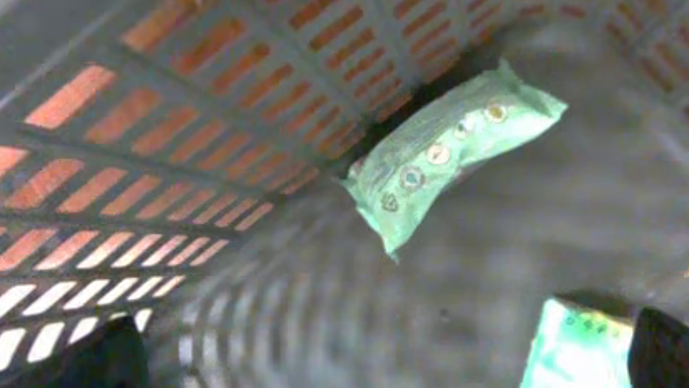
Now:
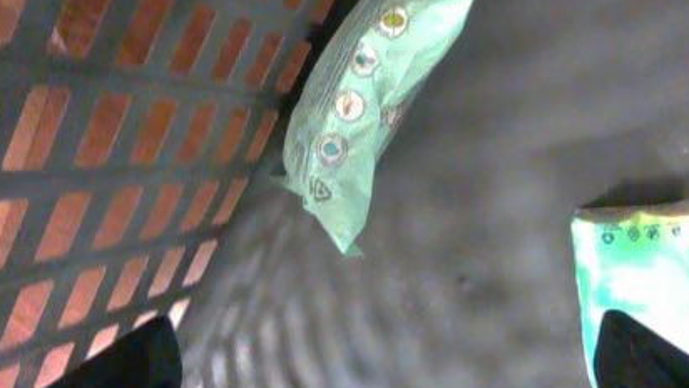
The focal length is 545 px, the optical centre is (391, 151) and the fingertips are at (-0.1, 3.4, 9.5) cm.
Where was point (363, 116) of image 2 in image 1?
[444, 165]
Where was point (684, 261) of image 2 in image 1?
[613, 358]
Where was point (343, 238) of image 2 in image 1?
[391, 243]
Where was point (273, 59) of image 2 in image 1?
[390, 95]
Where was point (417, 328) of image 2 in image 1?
[395, 335]
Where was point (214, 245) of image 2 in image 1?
[270, 208]
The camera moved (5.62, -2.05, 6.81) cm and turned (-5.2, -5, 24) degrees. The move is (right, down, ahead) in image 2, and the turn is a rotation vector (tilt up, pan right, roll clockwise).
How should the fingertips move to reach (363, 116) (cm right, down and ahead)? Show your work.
In image 1: (444, 165)
Lens distortion: small
Without the rotation = (444, 165) rotated by (5.2, 5, -24) degrees = (482, 84)
Disparity in x = 482 - 363 = 119 px
Pixels from centre = 482 - 391 = 91 px
Depth = (focal length × move right - pixels from centre × move ahead) / disparity = (545 × 5.62 - 91 × 6.81) / 119 = (3062.9 - 619.71) / 119 = 2443.19 / 119 = 20.5 cm
Right of the camera = (x - centre x) × depth / focal length = (363 - 391) × 20.5 / 545 = -1.1 cm
Down from the camera = (y - centre y) × depth / focal length = (116 - 151) × 20.5 / 545 = -1.3 cm
From the fingertips = (right, down, depth) - fingertips = (-1.1, -1.3, 20.5) - (-0.1, 3.4, 9.5) = (-1.0, -4.7, 11.0) cm
Between the fingers? no
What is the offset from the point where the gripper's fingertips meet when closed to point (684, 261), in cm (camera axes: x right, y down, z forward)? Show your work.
In image 1: (613, 358)
Lens distortion: small
Without the rotation = (613, 358) rotated by (5.2, 5, -24) degrees = (721, 193)
Disparity in y = 193 - 261 = -68 px
Pixels from centre = 193 - 151 = 42 px
Depth = (focal length × move down - pixels from centre × move ahead) / disparity = (545 × (-2.05) - 42 × 6.81) / (-68) = (-1117.25 - 286.02) / (-68) = -1403.27 / (-68) = 20.6 cm
Right of the camera ≈ 11.2 cm
Down from the camera ≈ 4.2 cm
From the fingertips = (right, down, depth) - fingertips = (11.2, 4.2, 20.6) - (-0.1, 3.4, 9.5) = (11.3, 0.8, 11.1) cm
Between the fingers? no
